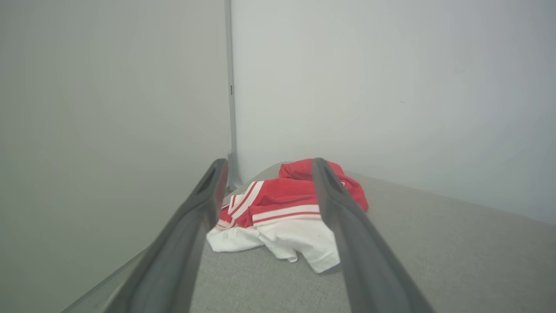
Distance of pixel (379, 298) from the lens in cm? around 5.1 cm
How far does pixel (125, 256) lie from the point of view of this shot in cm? around 61.4 cm
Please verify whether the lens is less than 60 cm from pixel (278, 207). yes
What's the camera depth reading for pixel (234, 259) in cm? around 29.3 cm
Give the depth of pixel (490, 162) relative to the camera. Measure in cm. around 52.3 cm
